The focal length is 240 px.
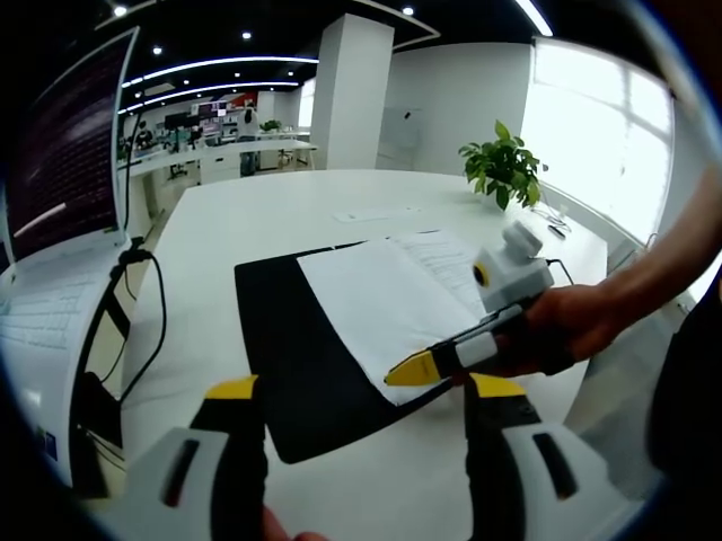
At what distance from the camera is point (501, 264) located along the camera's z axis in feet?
0.631

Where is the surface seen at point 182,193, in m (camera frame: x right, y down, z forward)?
(-3.046, -1.293, 2.965)

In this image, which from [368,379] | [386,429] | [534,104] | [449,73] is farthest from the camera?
[449,73]

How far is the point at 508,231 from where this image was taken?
0.195 m

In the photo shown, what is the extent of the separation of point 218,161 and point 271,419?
227.9cm

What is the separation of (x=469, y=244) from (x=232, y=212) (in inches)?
24.42

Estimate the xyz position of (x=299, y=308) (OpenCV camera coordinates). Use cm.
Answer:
(-8.7, 5.1, 30.8)

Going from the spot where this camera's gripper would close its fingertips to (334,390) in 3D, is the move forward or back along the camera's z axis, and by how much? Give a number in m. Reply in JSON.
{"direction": "forward", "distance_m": 0.103}

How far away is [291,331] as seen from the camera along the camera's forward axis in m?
0.273

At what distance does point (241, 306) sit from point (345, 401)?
0.191 meters

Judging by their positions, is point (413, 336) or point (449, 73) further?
point (449, 73)

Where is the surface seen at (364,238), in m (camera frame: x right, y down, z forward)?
(0.001, -0.067, 0.497)

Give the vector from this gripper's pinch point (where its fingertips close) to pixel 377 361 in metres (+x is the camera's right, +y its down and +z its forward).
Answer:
(0.011, 0.042, 0.135)

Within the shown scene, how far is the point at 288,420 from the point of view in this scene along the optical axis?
0.182 meters

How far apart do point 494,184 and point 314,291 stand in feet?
2.768

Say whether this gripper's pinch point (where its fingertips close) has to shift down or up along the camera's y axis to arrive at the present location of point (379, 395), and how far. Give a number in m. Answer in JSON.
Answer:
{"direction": "down", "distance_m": 0.068}

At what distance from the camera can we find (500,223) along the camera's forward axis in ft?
2.448

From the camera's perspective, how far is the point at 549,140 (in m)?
1.596

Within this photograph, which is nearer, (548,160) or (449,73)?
(548,160)

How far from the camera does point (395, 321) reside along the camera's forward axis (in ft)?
0.996

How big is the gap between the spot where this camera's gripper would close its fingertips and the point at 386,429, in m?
0.118

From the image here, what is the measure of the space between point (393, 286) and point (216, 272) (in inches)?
11.65

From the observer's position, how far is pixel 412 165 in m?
3.190

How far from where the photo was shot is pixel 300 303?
316 millimetres

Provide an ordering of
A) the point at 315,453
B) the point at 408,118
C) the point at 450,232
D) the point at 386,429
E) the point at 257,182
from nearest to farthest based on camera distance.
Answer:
the point at 315,453 → the point at 386,429 → the point at 450,232 → the point at 257,182 → the point at 408,118

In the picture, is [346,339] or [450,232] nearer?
[346,339]

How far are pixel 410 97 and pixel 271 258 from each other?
3.599 metres
